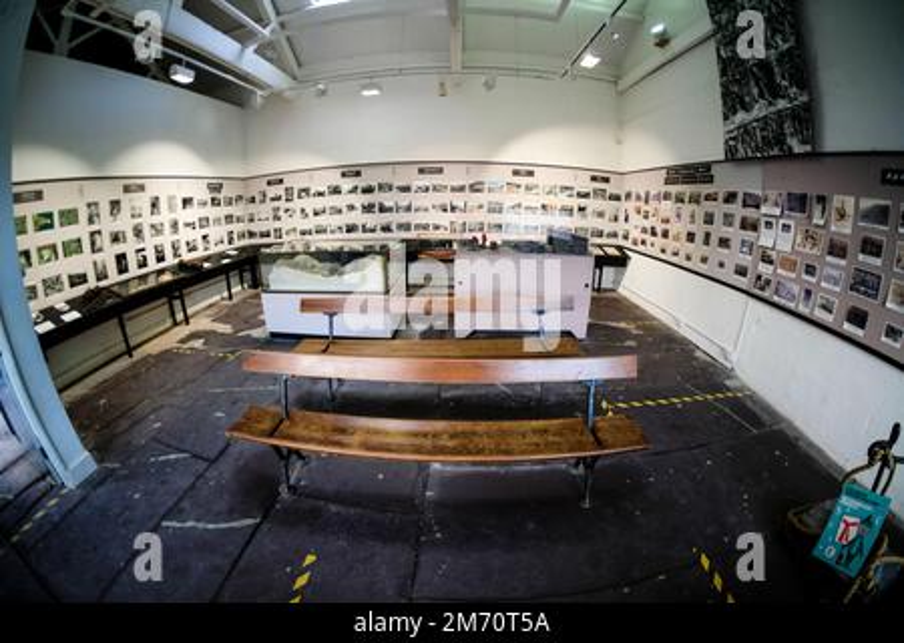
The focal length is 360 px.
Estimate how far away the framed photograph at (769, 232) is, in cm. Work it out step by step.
Opposite edges: (769, 217), (766, 247)
True size: about 32.6 cm
Apparent size = sqrt((769 - 766)^2 + (247 - 217)^2) = 30 px
Distance from the camera = focal length * true size / apparent size = 360 * 32.6 / 30 = 391.2 cm
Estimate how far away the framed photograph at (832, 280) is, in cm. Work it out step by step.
Opposite edges: (821, 274), (843, 281)
True size: about 19.7 cm
Apparent size = sqrt((843 - 821)^2 + (281 - 274)^2) = 23 px
Distance from the camera = focal length * true size / apparent size = 360 * 19.7 / 23 = 308.3 cm
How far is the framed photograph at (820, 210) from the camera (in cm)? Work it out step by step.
Opposite edges: (821, 194), (818, 226)
True size: about 28.5 cm
Apparent size = sqrt((821 - 818)^2 + (226 - 194)^2) = 32 px
Distance from the camera = focal length * true size / apparent size = 360 * 28.5 / 32 = 320.6 cm
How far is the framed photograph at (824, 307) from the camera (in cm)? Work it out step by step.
Opposite edges: (827, 295), (822, 320)
True size: about 22.9 cm
Apparent size = sqrt((827 - 822)^2 + (320 - 295)^2) = 25 px
Distance from the camera = focal length * true size / apparent size = 360 * 22.9 / 25 = 329.8 cm
